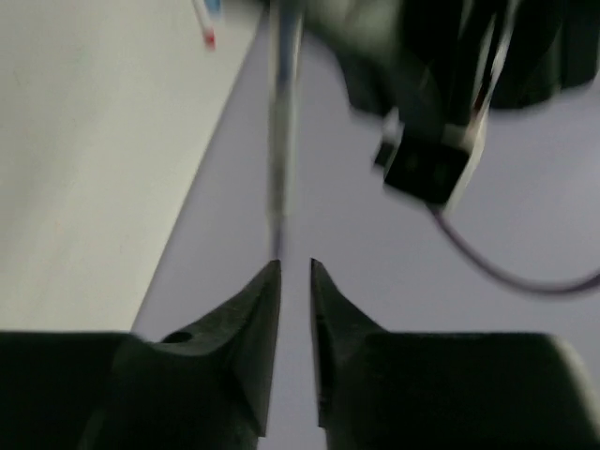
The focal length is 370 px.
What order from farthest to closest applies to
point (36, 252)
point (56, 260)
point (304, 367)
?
point (304, 367) > point (56, 260) > point (36, 252)

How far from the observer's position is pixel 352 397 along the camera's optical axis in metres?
0.053

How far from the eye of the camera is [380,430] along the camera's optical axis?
4.2cm

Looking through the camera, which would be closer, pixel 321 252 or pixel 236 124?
pixel 321 252

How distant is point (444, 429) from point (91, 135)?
17.77 inches

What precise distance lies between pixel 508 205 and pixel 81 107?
0.696 metres

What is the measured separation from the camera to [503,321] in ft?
2.129

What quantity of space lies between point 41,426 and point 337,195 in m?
0.682

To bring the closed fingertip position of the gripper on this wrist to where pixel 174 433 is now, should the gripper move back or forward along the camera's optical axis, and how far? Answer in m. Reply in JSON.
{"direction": "back", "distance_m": 0.096}

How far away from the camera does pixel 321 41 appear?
13.8 centimetres

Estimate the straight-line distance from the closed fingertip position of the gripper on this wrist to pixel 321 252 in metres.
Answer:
0.532

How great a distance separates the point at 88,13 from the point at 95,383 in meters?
0.414

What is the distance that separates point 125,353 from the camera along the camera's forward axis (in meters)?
0.039

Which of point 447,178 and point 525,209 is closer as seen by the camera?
point 447,178

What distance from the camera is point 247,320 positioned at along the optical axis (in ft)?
0.298

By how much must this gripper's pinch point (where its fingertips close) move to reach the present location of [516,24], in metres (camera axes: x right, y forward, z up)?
(0.119, 0.048, 0.126)

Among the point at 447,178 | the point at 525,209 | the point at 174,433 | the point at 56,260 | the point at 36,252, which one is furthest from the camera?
the point at 525,209

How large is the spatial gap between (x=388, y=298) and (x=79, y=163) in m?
0.515

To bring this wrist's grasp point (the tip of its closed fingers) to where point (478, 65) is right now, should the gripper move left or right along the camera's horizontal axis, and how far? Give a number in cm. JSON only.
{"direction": "right", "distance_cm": 7.5}

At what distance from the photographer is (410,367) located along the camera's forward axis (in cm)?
3.2

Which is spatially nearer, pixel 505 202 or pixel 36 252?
pixel 36 252

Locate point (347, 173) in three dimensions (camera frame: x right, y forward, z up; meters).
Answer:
(0.077, 0.713, 0.095)

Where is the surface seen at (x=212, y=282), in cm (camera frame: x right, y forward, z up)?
(-17.1, 66.3, -10.7)

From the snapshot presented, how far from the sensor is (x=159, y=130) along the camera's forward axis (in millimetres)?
531

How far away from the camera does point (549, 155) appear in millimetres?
715

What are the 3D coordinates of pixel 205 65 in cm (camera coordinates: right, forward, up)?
(-16.9, 61.2, 26.4)

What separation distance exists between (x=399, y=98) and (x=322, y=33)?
53 millimetres
